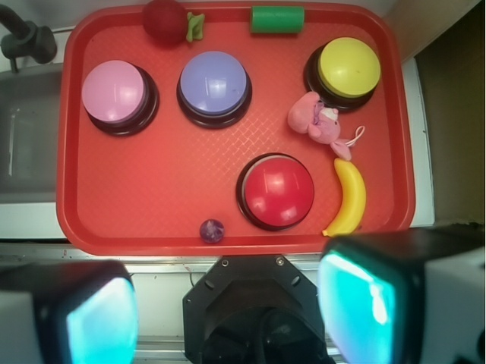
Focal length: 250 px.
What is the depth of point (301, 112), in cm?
27.4
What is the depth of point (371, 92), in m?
0.28
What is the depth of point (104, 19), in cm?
29.5
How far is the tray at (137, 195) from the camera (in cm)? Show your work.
True span ~ 41.3 cm
Opposite edges: (59, 131), (408, 125)
Span in the image = sqrt((408 - 59)**2 + (131 - 125)**2) = 349 px
Depth = focal length * true span / span in the image = 250 * 41.3 / 349 = 29.6 cm
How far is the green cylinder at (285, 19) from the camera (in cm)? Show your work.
True span ~ 6.1 cm
Opposite edges: (251, 19), (304, 19)
Span in the image = 304 - 251 = 53 px
Depth = focal length * true span / span in the image = 250 * 6.1 / 53 = 28.8 cm
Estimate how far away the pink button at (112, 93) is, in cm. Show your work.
True span ~ 7.0 cm
Opposite edges: (103, 121), (123, 61)
Span in the image = sqrt((123 - 103)**2 + (121 - 61)**2) = 63 px
Depth = focal length * true span / span in the image = 250 * 7.0 / 63 = 27.8 cm
